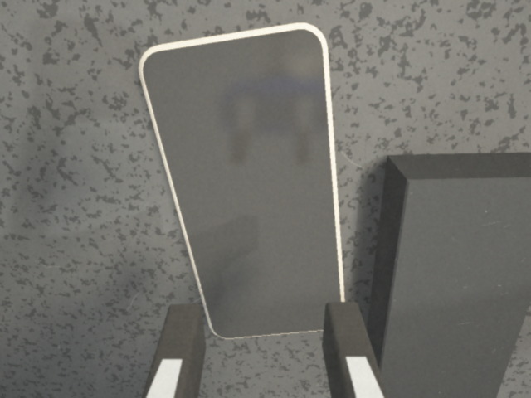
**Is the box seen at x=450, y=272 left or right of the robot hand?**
right

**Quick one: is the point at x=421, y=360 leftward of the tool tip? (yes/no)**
no

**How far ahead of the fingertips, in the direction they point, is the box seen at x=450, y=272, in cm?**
5.0 cm

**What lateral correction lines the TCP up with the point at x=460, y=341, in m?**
right: 0.094 m

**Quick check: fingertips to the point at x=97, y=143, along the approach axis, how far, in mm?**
87 mm

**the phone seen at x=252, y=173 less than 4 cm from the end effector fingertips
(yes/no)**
no

